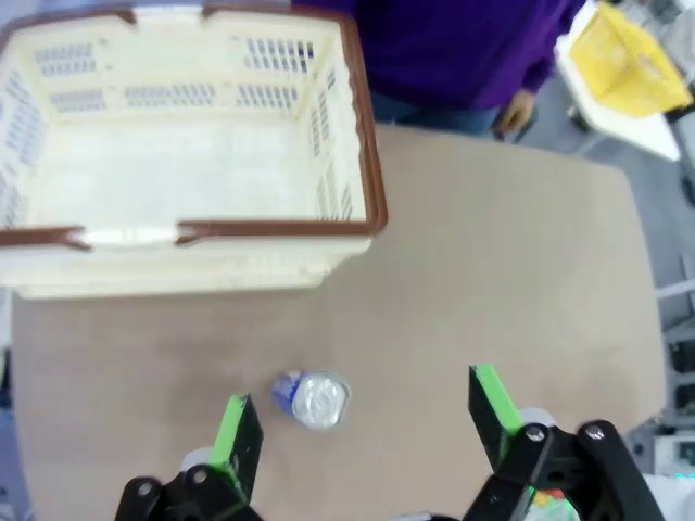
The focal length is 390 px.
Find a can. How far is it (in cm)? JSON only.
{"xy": [315, 396], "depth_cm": 32.7}
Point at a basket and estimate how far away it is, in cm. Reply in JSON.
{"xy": [626, 70], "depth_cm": 72.9}
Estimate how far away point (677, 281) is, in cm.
233.0
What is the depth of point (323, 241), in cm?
29.9
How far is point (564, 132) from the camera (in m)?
1.992
